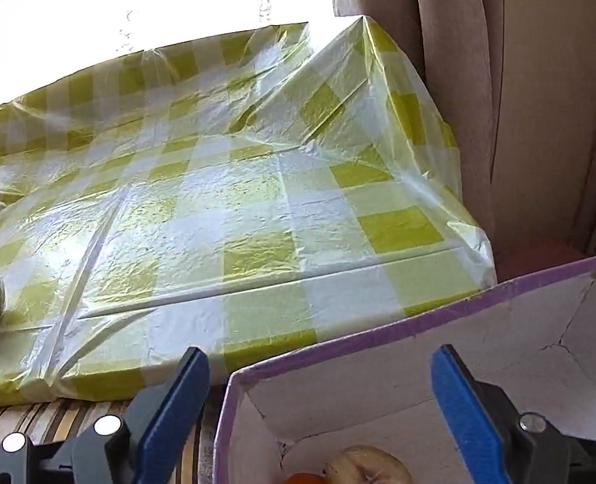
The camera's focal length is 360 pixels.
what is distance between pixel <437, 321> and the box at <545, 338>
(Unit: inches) 6.1 in
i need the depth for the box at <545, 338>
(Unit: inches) 10.4 in
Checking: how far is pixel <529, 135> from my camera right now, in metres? 0.547 m
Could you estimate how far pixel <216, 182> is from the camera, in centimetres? 39.7 cm
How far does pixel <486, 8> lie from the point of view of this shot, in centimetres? 40.4 cm
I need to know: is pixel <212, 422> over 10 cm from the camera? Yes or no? Yes
